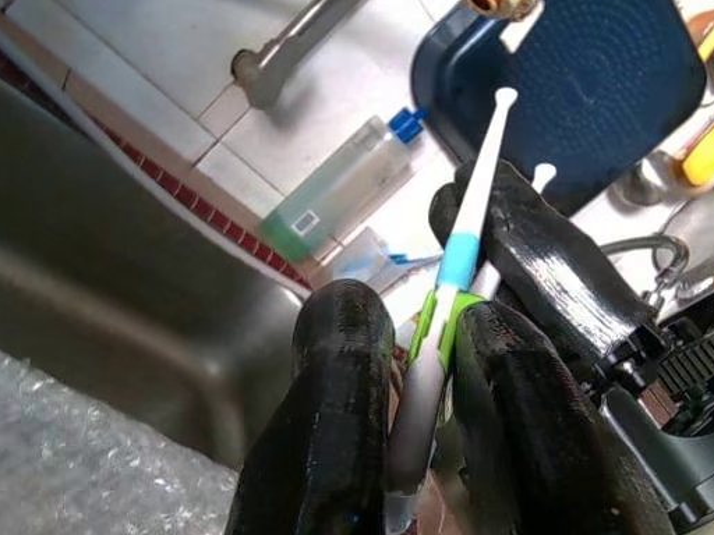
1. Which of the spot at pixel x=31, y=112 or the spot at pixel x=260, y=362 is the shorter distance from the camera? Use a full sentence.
Depth-wise, of the spot at pixel x=31, y=112 and the spot at pixel x=260, y=362, the nearer is the spot at pixel x=31, y=112.
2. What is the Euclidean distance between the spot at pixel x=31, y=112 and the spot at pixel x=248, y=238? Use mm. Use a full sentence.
The distance from the spot at pixel x=31, y=112 to the spot at pixel x=248, y=238 is 212 mm.
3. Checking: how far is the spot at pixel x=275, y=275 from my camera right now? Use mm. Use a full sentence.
The spot at pixel x=275, y=275 appears at a camera distance of 561 mm.
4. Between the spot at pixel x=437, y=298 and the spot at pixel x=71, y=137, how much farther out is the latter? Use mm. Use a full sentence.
The depth offset of the spot at pixel x=71, y=137 relative to the spot at pixel x=437, y=298 is 335 mm.
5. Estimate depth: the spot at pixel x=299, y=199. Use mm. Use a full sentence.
The range from the camera to the spot at pixel x=299, y=199 is 590 mm.
